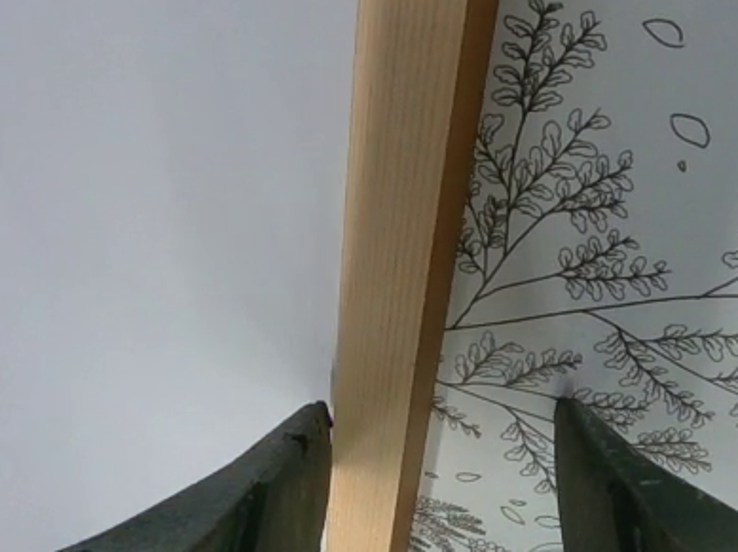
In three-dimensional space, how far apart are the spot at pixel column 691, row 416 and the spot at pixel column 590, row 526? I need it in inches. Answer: They're about 1.7in apart.
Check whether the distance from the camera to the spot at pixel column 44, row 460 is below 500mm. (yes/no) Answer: yes
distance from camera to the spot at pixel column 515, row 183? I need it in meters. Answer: Around 0.127m.
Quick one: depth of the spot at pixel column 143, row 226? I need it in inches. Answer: 6.4in from the camera.
